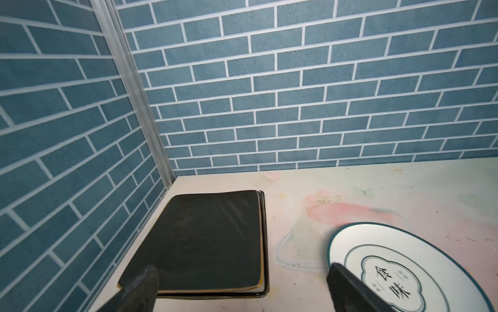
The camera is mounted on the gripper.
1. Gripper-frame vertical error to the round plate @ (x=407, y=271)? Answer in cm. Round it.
16 down
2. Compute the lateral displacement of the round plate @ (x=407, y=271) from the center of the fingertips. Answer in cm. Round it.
26 right
